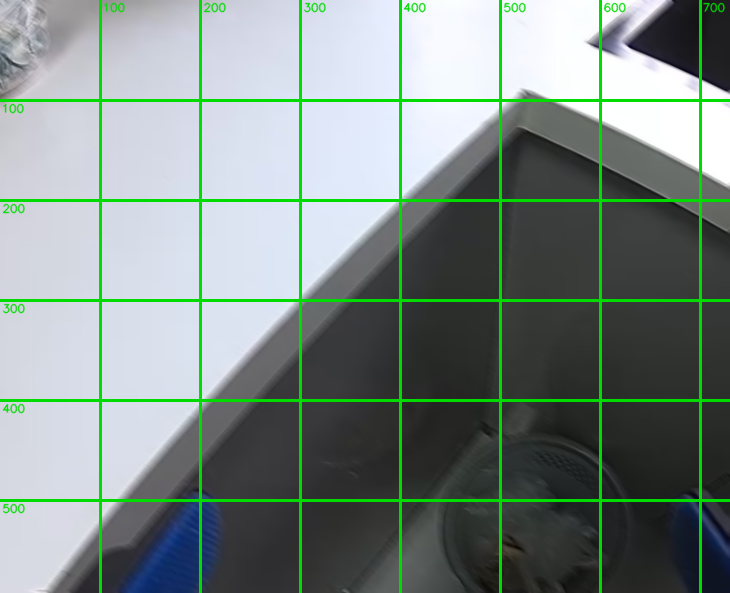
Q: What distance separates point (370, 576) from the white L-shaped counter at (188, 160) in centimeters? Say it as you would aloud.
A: eighty centimetres
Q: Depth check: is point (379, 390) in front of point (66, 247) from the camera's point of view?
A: no
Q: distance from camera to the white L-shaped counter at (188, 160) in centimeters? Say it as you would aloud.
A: thirty-eight centimetres
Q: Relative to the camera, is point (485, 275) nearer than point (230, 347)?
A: no
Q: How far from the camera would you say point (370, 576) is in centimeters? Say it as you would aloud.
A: ninety-one centimetres
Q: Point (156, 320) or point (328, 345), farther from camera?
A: point (328, 345)
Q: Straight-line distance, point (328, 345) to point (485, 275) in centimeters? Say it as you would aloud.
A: twenty-four centimetres
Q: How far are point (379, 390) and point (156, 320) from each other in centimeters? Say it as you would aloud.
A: twenty-three centimetres
